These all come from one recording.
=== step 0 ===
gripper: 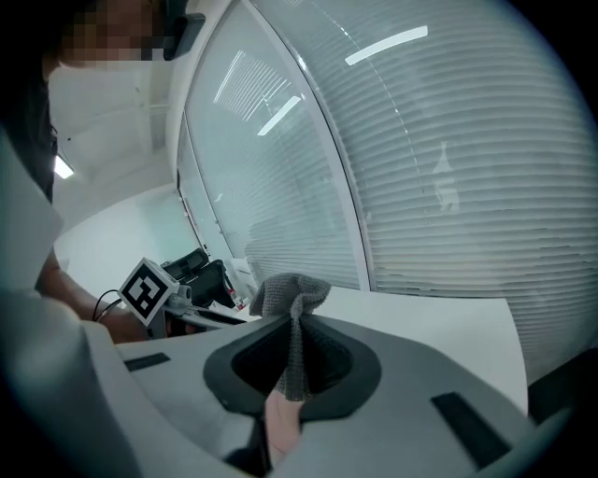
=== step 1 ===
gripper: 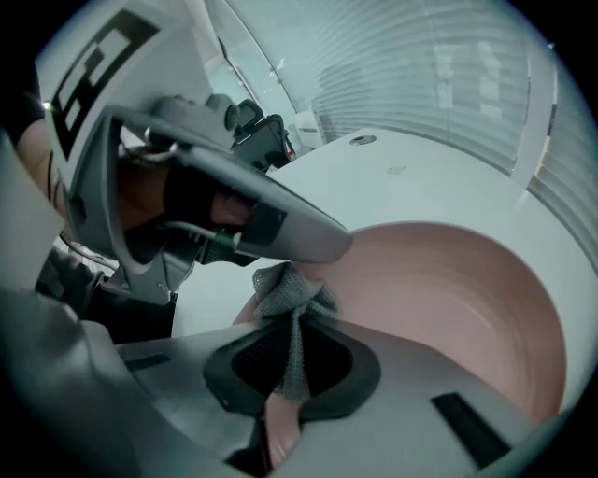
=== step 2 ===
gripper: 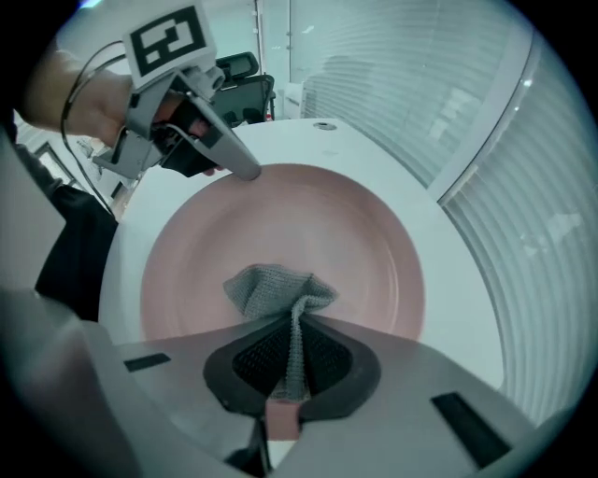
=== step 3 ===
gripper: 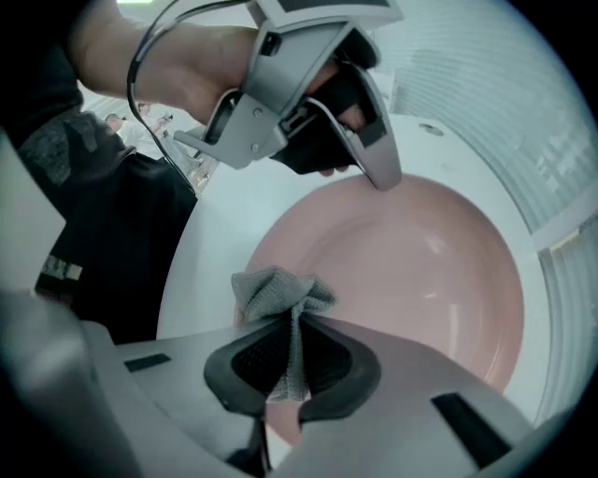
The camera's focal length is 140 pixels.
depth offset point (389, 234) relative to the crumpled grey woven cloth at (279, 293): 2 centimeters
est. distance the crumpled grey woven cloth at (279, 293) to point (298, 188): 14 centimeters
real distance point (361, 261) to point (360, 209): 5 centimeters
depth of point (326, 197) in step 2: 16 centimeters
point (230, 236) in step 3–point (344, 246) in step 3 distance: 15 centimeters
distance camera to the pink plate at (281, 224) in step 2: 16 centimeters
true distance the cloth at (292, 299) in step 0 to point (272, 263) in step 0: 63 centimeters
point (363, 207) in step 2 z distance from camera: 15 centimeters
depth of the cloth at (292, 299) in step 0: 11 centimeters
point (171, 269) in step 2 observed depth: 12 centimeters
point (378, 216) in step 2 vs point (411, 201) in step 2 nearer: point (378, 216) in step 2
